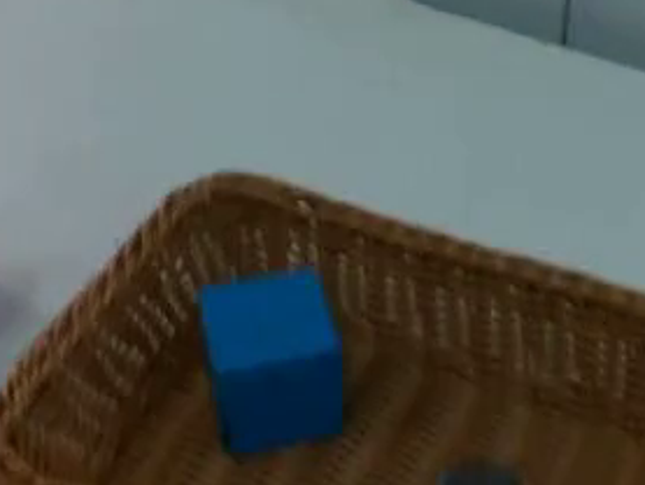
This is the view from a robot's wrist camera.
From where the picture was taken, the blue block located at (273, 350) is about 21.7in away.
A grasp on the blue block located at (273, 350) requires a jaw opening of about 2.0in.
